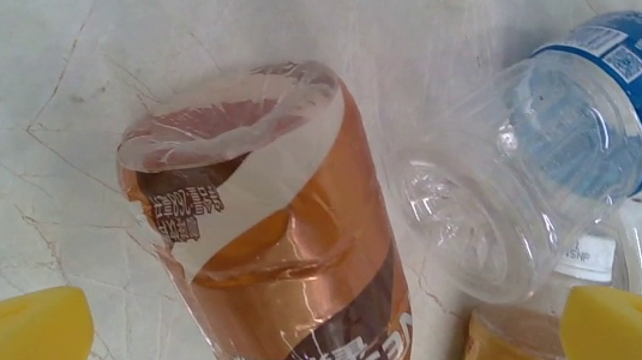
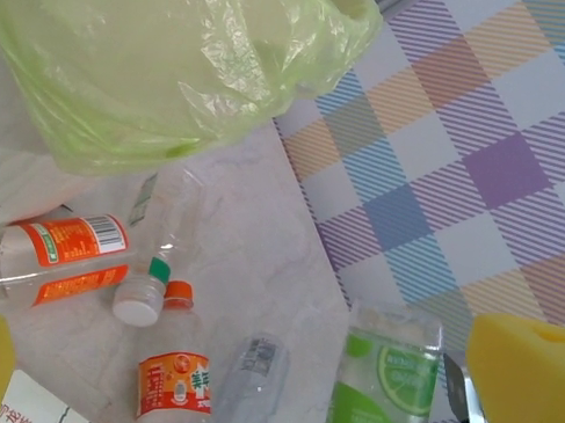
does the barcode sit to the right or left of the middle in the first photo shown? Right.
